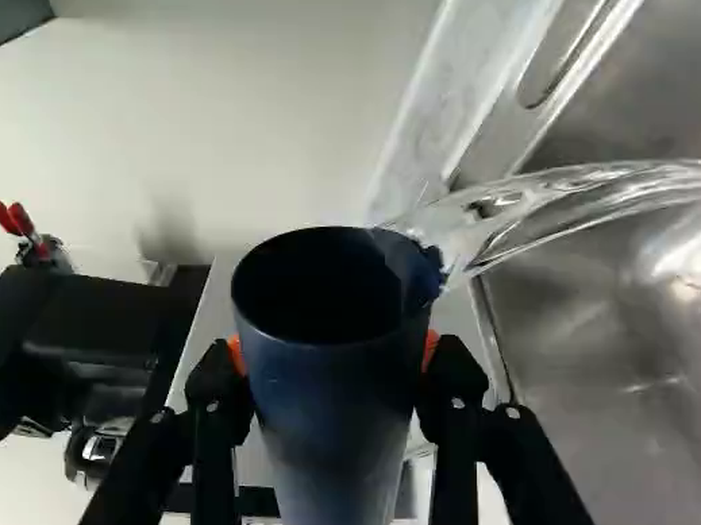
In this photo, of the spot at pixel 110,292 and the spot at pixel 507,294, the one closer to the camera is the spot at pixel 507,294.
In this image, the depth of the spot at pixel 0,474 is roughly 68cm.
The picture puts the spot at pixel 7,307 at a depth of 42cm.
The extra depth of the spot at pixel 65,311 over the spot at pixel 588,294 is 8cm.
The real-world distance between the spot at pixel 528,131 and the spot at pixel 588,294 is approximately 19cm.
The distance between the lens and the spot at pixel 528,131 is 33cm.
